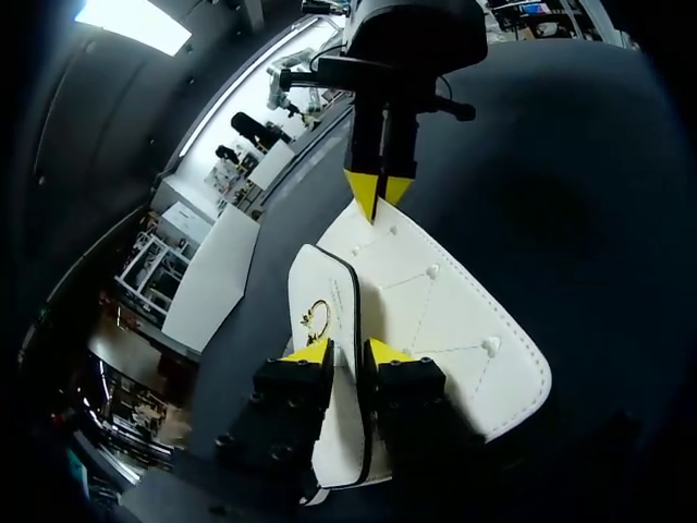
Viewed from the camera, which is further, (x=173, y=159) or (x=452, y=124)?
(x=173, y=159)

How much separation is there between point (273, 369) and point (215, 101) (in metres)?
5.561

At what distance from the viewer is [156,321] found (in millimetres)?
2368

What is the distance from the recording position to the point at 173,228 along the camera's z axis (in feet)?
11.963

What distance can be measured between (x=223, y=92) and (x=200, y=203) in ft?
8.682

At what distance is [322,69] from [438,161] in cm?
19.2

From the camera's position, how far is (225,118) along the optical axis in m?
3.914

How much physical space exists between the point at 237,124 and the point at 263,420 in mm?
4807

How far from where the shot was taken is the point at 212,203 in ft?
15.910

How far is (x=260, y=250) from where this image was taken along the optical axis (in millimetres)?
621

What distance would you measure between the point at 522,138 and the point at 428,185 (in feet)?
0.427

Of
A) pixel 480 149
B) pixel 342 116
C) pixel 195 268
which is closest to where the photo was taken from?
pixel 480 149

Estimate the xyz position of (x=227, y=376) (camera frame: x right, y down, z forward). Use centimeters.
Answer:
(-22.9, 22.0, 35.2)

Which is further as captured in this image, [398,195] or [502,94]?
[502,94]

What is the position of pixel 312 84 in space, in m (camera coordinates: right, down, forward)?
(-0.026, -0.128, 0.131)

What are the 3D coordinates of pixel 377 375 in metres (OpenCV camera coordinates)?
(0.011, 0.043, 0.079)

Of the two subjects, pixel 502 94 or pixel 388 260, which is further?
pixel 502 94

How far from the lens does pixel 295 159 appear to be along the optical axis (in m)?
1.292

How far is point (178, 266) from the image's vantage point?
3.377 m

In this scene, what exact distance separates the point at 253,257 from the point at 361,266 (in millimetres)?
557

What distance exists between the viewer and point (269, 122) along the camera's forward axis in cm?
423.2

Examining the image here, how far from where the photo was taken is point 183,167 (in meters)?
4.139

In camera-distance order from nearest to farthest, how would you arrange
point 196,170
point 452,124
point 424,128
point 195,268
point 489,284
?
point 489,284
point 452,124
point 424,128
point 195,268
point 196,170
